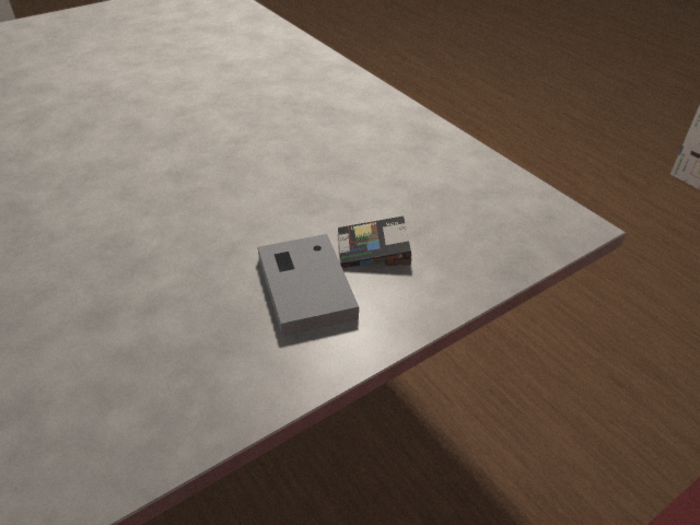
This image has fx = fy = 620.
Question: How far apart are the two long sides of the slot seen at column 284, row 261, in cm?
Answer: 2.2 centimeters

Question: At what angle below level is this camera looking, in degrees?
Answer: 42°

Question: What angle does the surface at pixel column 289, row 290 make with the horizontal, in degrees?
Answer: 0°

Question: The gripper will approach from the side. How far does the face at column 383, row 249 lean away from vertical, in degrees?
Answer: 80°

